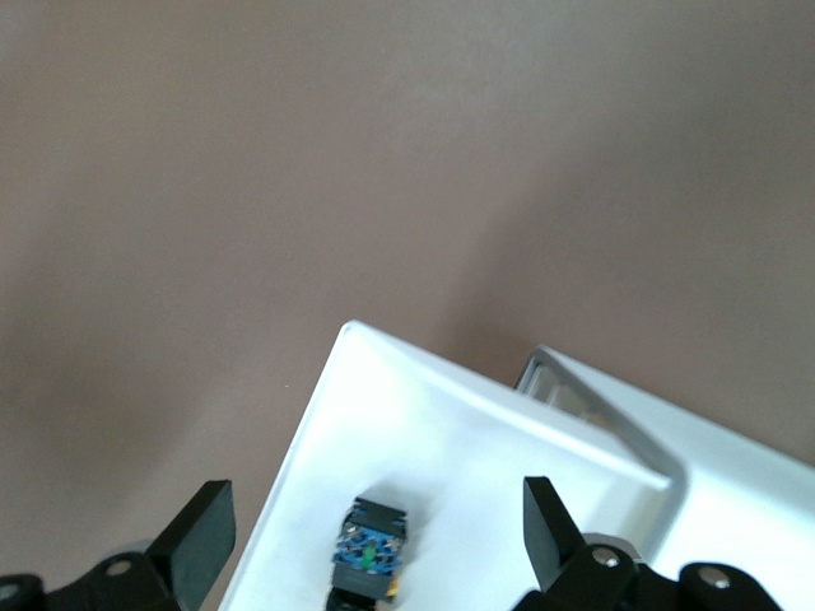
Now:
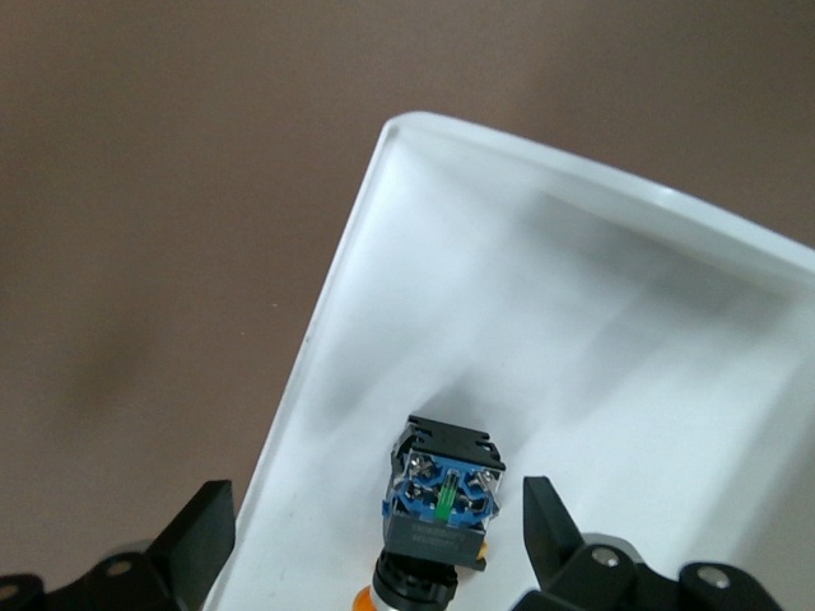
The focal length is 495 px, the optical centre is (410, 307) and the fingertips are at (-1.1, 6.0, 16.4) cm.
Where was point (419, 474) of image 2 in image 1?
[353, 538]
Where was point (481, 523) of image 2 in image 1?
[391, 572]
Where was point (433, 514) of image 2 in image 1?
[360, 564]
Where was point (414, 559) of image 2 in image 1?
[351, 593]
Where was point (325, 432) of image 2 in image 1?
[300, 503]
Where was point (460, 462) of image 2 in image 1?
[378, 532]
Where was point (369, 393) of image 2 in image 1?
[331, 481]
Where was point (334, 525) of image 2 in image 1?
[304, 566]
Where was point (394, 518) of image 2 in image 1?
[336, 565]
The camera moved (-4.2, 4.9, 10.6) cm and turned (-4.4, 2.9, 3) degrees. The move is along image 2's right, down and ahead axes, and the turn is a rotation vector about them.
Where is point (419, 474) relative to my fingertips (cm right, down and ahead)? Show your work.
Same point in image 1: (353, 538)
Lens distortion: small
With the camera's turn undone = (353, 538) rotated by (4.4, -2.9, -3) degrees = (341, 498)
Parallax in x = 341 - 419 = -78 px
Pixels from centre = 341 - 410 = -69 px
Depth = (focal length * move right - pixels from centre * move ahead) / parallax = (495 * (-4.2) - (-69) * 10.6) / (-78) = (-2079 - (-731.4)) / (-78) = -1347.6 / (-78) = 17.3 cm
Right of the camera = (x - centre x) * depth / focal length = (419 - 410) * 17.3 / 495 = 0.3 cm
Down from the camera = (y - centre y) * depth / focal length = (474 - 307) * 17.3 / 495 = 5.8 cm
Offset = (right, down, depth) - fingertips = (0.3, 5.8, 17.3) - (-1.1, 6.0, 16.4) = (1.4, -0.2, 0.9) cm
Is that point where the fingertips would close? maybe
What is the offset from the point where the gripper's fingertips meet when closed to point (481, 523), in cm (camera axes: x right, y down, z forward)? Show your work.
Same point in image 1: (391, 572)
Lens distortion: small
With the camera's turn undone = (391, 572) rotated by (4.4, -2.9, -3) degrees = (379, 527)
Parallax in x = 379 - 481 = -102 px
Pixels from centre = 379 - 410 = -31 px
Depth = (focal length * move right - pixels from centre * move ahead) / parallax = (495 * (-4.2) - (-31) * 10.6) / (-102) = (-2079 - (-328.6)) / (-102) = -1750.4 / (-102) = 17.2 cm
Right of the camera = (x - centre x) * depth / focal length = (481 - 410) * 17.2 / 495 = 2.5 cm
Down from the camera = (y - centre y) * depth / focal length = (523 - 307) * 17.2 / 495 = 7.5 cm
Offset = (right, down, depth) - fingertips = (2.5, 7.5, 17.2) - (-1.1, 6.0, 16.4) = (3.6, 1.5, 0.8) cm
Is that point where the fingertips would close? maybe
